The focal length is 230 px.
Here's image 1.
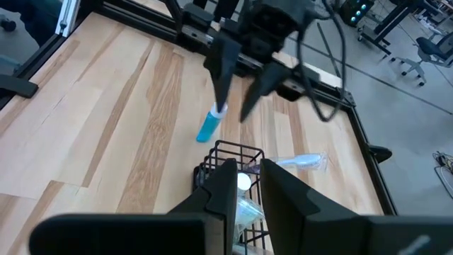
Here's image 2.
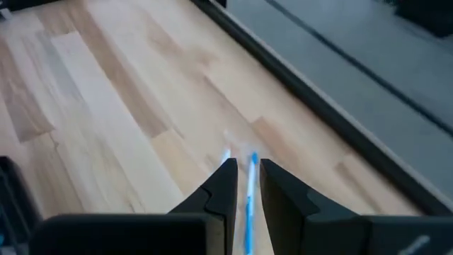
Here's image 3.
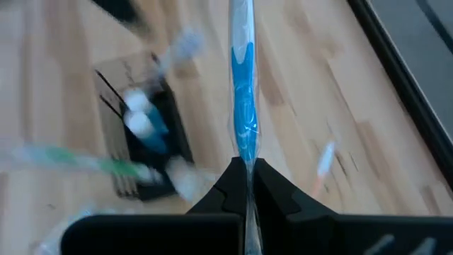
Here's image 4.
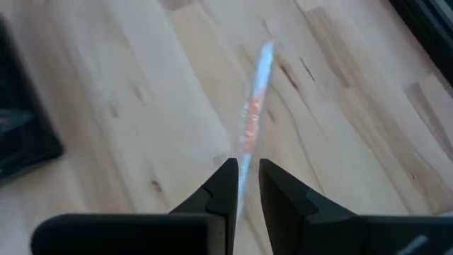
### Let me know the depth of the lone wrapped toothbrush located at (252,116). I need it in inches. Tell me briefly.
8.3 inches or so.

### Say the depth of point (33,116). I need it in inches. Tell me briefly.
Somewhere near 7.5 inches.

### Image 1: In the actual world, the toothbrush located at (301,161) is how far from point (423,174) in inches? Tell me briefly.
Best guess: 118.4 inches.

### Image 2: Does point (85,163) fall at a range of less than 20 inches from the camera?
yep

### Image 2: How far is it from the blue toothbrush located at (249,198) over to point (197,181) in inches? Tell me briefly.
Somewhere around 2.6 inches.

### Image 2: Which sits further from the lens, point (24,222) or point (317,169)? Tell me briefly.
My answer is point (317,169).

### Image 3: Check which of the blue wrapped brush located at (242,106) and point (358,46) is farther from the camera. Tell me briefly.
Point (358,46) lies farther out.

